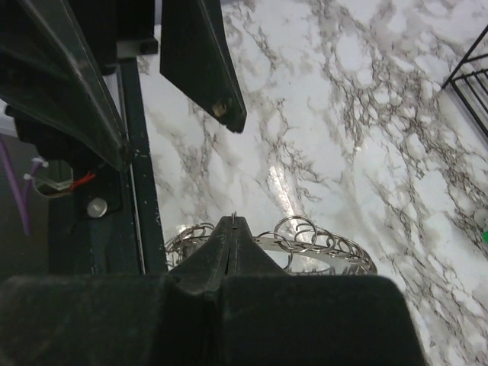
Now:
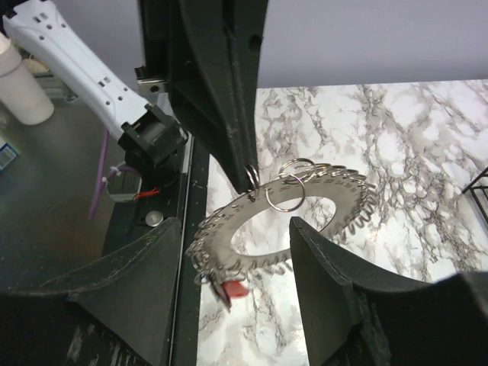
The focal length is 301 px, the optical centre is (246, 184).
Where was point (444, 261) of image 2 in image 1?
[432, 173]
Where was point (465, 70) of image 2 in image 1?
out of view
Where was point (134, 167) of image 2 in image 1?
[51, 157]
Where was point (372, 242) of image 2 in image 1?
[349, 173]
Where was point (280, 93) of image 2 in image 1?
hidden
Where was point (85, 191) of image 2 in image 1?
[10, 196]
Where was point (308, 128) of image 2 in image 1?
[253, 53]
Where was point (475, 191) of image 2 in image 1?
[456, 82]
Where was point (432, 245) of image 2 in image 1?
[416, 158]
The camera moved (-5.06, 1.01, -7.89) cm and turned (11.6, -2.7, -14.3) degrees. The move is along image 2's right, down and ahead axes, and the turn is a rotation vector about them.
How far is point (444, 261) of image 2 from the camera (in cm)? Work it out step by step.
Same point in image 1: (432, 173)
Lens distortion: small
Without the rotation = (432, 173) rotated by (-11.6, 2.7, 14.3) degrees = (447, 286)
Shift in y = 286 - 261 = 25 px
Pixels from centre = 286 - 184 = 102 px
Depth = (focal length × move down - pixels from centre × move ahead) / shift = (301 × 1.01 - 102 × (-7.89)) / 25 = (304.01 - (-804.78)) / 25 = 1108.79 / 25 = 44.4 cm
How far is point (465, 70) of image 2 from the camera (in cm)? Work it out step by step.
Same point in image 1: out of view, so can't triangulate
Depth ≈ 71.2 cm
